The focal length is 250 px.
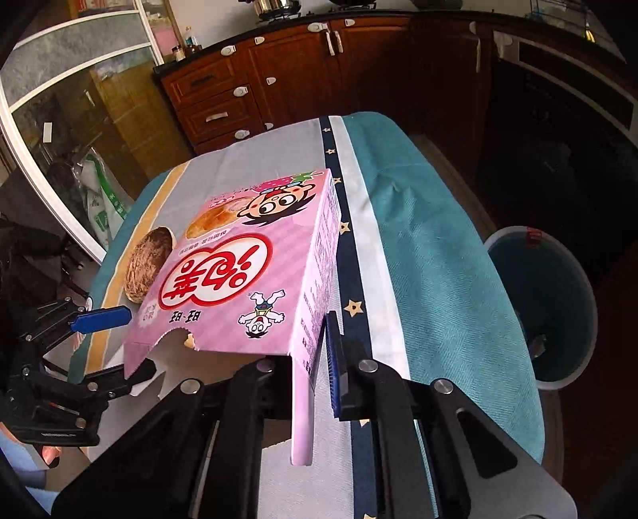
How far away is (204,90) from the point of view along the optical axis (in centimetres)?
86.3

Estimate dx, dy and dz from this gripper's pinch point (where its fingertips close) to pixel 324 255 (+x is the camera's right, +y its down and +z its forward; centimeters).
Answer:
(0.4, -3.8, 0.3)

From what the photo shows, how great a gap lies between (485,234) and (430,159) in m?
0.493

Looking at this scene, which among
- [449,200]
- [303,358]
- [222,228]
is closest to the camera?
[303,358]

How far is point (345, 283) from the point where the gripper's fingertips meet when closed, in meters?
0.089

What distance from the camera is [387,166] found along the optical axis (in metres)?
0.305

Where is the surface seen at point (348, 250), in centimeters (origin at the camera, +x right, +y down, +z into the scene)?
(3.2, -0.7, 23.5)

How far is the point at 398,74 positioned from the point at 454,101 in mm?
320

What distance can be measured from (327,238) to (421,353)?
0.370 ft

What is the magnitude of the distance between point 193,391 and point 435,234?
0.235 m

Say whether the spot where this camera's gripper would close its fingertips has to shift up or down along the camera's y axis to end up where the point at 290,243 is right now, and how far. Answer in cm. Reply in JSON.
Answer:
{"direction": "up", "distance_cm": 4.3}

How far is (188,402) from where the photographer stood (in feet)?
0.184

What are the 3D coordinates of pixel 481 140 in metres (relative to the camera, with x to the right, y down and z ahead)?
(0.563, -0.394, 0.620)

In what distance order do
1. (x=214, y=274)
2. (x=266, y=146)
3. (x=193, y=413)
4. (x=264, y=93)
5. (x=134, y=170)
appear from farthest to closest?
(x=264, y=93) → (x=134, y=170) → (x=266, y=146) → (x=214, y=274) → (x=193, y=413)

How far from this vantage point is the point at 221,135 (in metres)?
1.067

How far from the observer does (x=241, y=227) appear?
5.39 inches

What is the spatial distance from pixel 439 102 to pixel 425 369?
1089mm

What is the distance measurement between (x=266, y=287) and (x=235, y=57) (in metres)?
1.144

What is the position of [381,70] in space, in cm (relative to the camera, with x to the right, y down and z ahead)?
(29.7, -83.5, 83.2)

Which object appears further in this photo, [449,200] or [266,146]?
[266,146]

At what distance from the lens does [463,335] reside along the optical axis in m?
0.161

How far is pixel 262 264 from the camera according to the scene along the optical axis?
0.108 metres

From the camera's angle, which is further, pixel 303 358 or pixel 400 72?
pixel 400 72

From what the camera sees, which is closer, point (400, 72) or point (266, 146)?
point (266, 146)

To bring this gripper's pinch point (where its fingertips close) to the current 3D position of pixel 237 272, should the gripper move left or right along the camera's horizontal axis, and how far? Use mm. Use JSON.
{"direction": "left", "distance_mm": 37}

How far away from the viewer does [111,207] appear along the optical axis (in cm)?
72.0

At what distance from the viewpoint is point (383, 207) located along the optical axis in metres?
0.259
